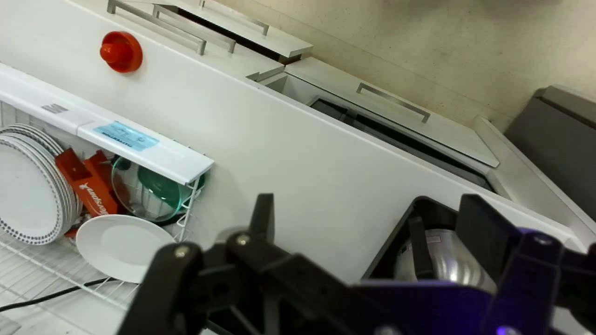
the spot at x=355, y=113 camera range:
97 centimetres.
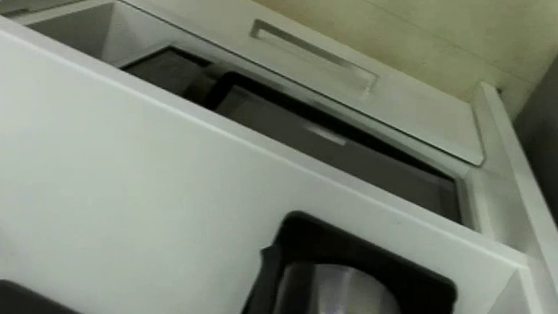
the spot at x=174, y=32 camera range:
110 centimetres.
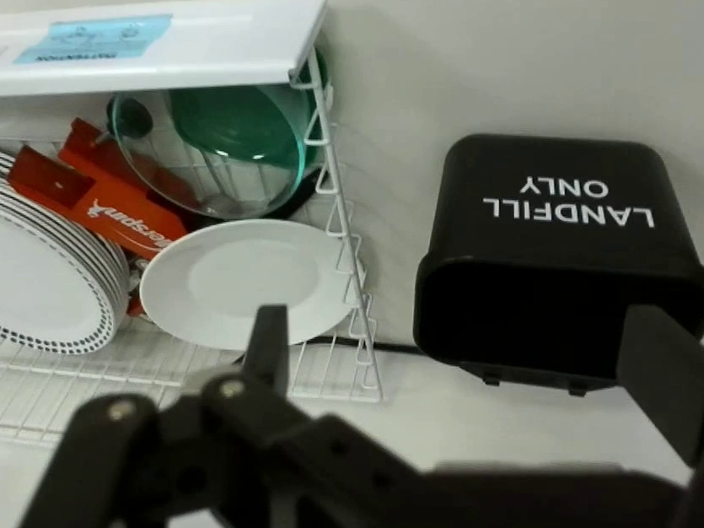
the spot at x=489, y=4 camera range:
44 centimetres.
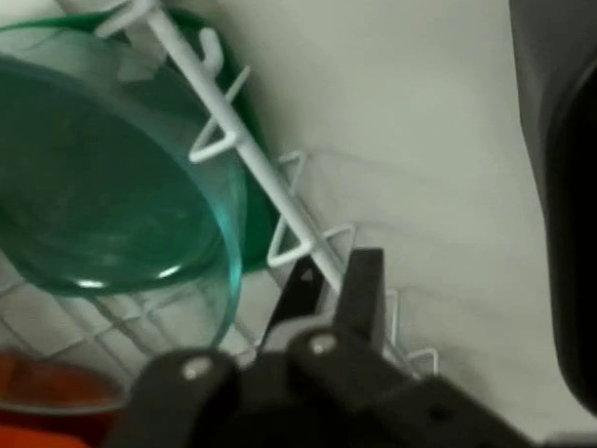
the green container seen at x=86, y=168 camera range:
33 centimetres.
